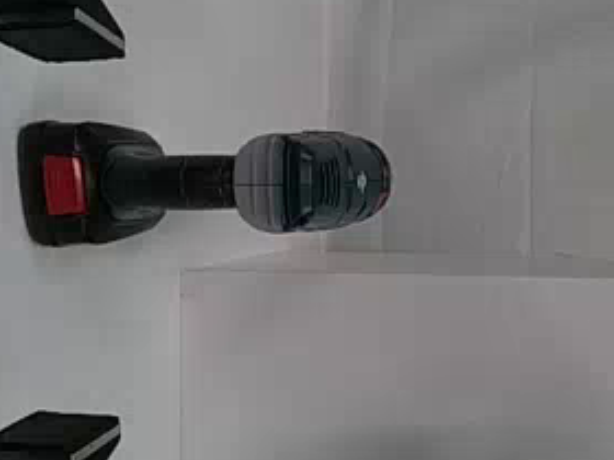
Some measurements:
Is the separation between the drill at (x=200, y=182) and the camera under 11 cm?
No.
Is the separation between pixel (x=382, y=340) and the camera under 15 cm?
No.
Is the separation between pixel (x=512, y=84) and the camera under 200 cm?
Yes.
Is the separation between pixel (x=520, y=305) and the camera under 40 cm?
Yes.
